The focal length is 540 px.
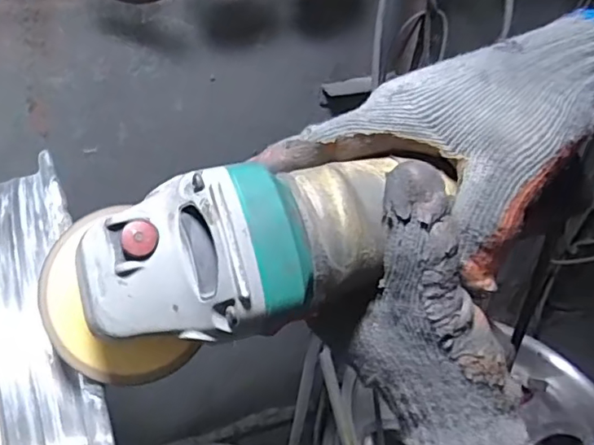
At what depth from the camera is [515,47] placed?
26.9 centimetres

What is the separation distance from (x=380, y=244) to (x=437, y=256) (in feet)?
0.079

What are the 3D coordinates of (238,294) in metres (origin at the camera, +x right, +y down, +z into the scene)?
(-0.023, 0.027, 0.210)

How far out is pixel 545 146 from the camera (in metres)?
0.239

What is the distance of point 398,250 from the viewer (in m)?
0.236

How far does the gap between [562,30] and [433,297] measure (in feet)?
0.483

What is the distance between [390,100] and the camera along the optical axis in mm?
259

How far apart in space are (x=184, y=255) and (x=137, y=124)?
21.38 inches

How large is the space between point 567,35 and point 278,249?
176 mm

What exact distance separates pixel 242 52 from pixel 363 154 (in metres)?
0.498

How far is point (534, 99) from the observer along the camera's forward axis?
0.250 meters

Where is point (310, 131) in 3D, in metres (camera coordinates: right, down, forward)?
(0.006, -0.045, 0.265)

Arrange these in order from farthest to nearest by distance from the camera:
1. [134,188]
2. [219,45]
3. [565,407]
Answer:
[565,407], [134,188], [219,45]

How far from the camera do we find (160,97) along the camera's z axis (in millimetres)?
699

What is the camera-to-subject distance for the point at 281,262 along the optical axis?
0.718 ft

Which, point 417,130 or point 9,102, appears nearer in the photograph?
point 417,130

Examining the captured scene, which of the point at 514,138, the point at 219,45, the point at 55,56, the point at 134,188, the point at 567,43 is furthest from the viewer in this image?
the point at 134,188

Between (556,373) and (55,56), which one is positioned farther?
(556,373)

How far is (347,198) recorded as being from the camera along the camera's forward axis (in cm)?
24.0

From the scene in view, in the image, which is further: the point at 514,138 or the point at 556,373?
the point at 556,373

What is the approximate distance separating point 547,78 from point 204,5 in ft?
1.607

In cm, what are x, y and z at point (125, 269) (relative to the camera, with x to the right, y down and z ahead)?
(-7.1, 2.0, 21.7)

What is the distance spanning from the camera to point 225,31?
0.679m
